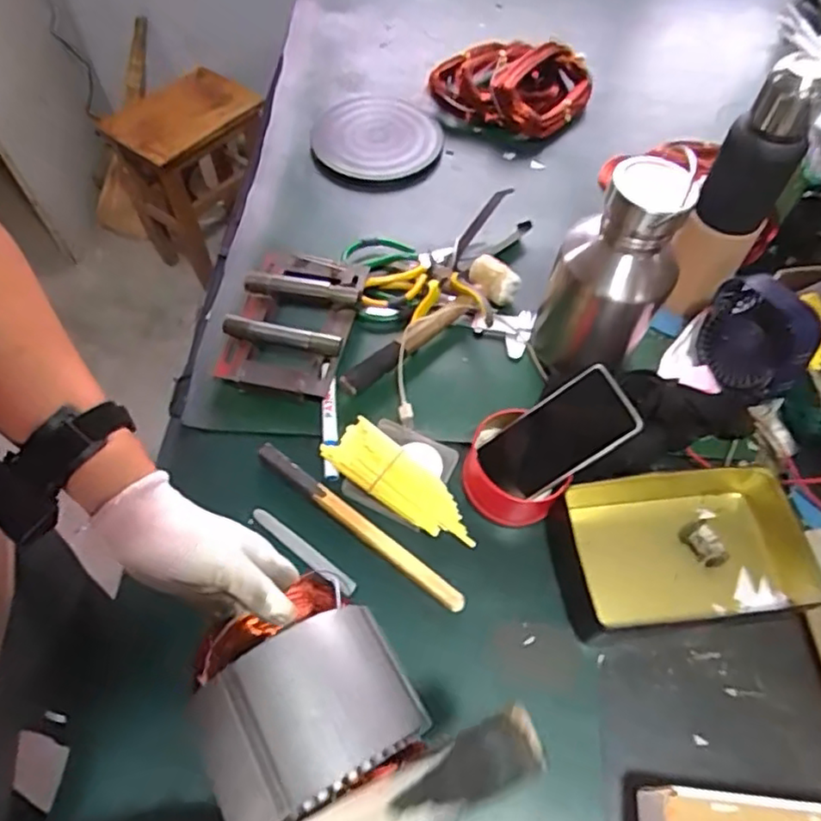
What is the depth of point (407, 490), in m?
0.637
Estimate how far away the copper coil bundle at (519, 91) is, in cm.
98.5
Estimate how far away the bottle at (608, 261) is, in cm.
67.1
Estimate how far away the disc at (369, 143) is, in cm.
96.7
